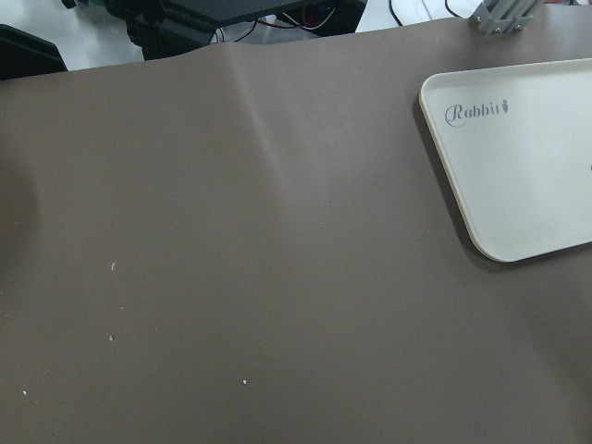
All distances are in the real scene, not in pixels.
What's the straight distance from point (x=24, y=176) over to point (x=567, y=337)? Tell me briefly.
The distance of point (x=24, y=176) from point (x=567, y=337) is about 53.4 cm.
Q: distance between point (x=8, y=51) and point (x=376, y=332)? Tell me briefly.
The 3D distance between point (x=8, y=51) and point (x=376, y=332) comes to 42.2 cm.
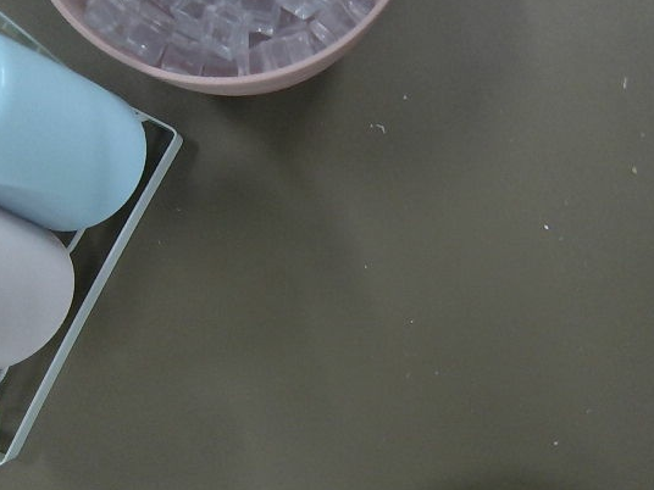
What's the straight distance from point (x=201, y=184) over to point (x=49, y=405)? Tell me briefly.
The distance of point (x=201, y=184) from point (x=49, y=405) is about 16.5 cm.
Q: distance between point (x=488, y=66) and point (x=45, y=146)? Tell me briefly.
The 3D distance between point (x=488, y=66) and point (x=45, y=146) comes to 27.4 cm.
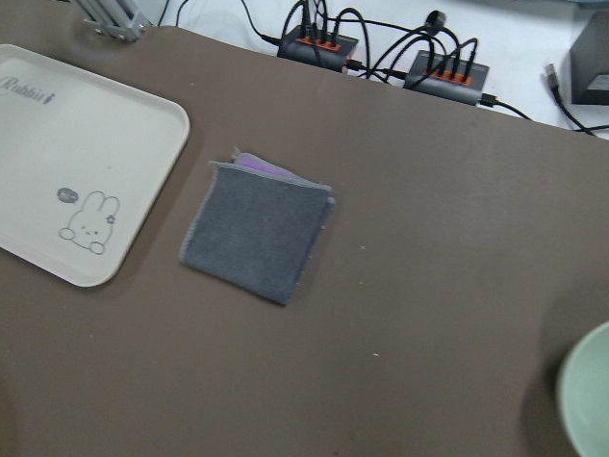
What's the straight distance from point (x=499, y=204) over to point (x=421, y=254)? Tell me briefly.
The distance of point (x=499, y=204) from point (x=421, y=254) is about 9.0 cm.
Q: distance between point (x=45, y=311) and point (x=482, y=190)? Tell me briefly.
The 3D distance between point (x=45, y=311) and point (x=482, y=190) comes to 46.8 cm.
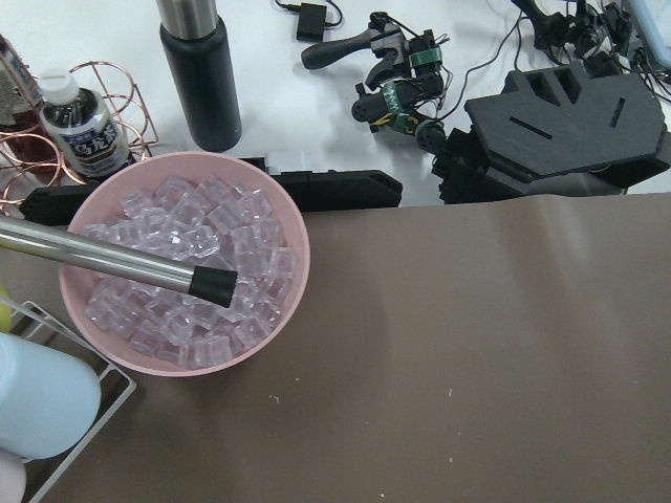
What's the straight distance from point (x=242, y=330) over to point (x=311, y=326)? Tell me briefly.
The distance of point (x=242, y=330) from point (x=311, y=326) is about 8.3 cm.
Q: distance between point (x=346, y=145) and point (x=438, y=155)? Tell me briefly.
The 3D distance between point (x=346, y=145) and point (x=438, y=155) comes to 14.3 cm.
